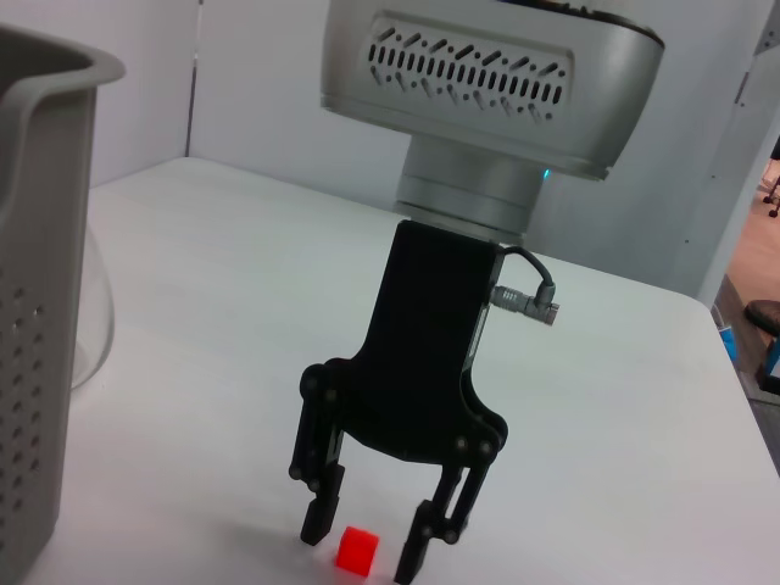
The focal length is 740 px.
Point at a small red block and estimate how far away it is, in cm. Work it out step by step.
Location: (356, 552)
Endpoints: (339, 546), (374, 556)
Apparent size = sqrt((374 - 339)^2 + (556 - 546)^2) = 36 px
Actual size: about 1.6 cm
Distance = focal length * actual size / apparent size = 740 * 1.6 / 36 = 32.9 cm
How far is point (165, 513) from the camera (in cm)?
32.8
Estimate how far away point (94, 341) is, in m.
0.435
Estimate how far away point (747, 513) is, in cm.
42.0
